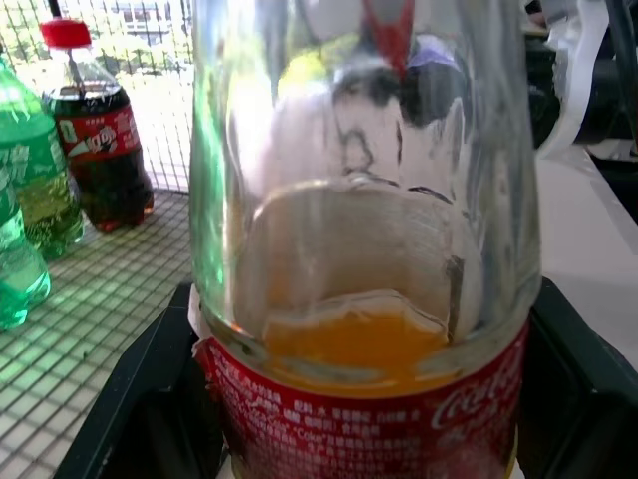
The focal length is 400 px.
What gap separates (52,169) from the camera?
267mm

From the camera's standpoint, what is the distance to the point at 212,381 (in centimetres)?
6.4

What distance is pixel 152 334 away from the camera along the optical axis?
0.225 feet

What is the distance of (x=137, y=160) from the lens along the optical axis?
12.74 inches

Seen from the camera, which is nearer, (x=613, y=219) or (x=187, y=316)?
(x=187, y=316)

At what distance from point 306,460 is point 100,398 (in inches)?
1.29

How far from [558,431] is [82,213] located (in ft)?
1.13

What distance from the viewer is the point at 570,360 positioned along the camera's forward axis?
0.06 meters

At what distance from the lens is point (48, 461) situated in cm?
17.5

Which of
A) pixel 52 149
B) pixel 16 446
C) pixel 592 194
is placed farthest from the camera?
pixel 592 194

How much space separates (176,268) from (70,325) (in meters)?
0.08

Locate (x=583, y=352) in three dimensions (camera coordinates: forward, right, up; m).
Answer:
(0.061, 0.041, -0.017)

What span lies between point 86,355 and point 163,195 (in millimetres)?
198

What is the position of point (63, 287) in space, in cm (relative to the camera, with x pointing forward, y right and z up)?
(27.2, -18.0, -3.3)

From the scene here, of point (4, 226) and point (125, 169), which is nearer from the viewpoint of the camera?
point (4, 226)

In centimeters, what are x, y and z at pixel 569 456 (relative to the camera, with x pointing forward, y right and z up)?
(6.0, 3.8, -3.3)

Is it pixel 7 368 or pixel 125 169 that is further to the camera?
pixel 125 169

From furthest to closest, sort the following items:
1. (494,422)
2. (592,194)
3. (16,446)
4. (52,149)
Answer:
1. (592,194)
2. (52,149)
3. (16,446)
4. (494,422)

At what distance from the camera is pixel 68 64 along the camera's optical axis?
0.27 meters

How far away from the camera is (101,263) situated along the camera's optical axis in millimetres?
296

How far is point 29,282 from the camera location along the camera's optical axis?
0.24 metres

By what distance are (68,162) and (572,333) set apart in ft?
1.09

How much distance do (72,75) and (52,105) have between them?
2.5 centimetres
